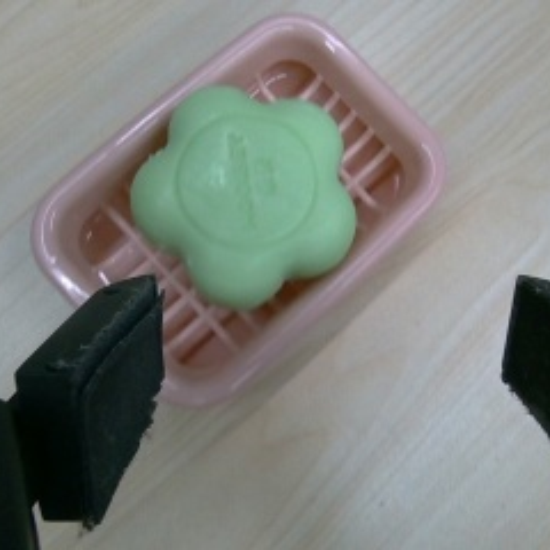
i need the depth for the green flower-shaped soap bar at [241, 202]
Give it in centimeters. 13.5
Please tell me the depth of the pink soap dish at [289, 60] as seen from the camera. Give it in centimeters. 17.6
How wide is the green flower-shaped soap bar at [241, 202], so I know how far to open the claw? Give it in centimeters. 6.3
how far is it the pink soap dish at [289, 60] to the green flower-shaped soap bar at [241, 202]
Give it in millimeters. 71
